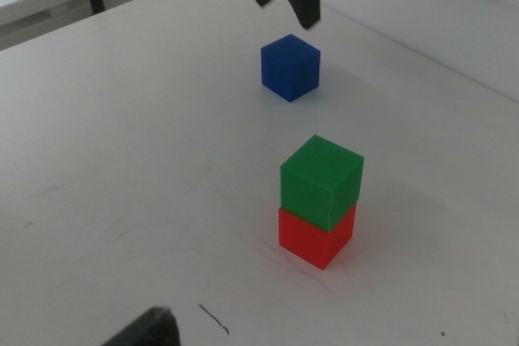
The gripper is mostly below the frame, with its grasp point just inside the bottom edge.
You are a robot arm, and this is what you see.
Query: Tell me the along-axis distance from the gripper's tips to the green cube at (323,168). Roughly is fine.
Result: About 33cm along the axis.
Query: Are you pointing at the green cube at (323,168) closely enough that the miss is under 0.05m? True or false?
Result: false
